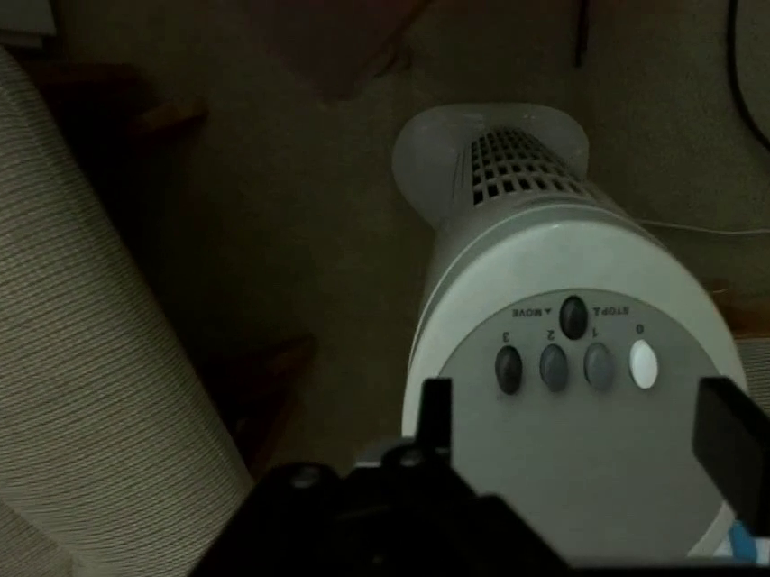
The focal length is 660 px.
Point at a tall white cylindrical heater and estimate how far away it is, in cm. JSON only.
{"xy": [575, 334], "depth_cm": 26.1}
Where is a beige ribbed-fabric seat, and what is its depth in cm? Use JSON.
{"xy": [62, 479], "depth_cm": 58.1}
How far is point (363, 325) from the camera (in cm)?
103.1
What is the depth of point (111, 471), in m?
0.577
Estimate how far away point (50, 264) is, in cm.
51.9
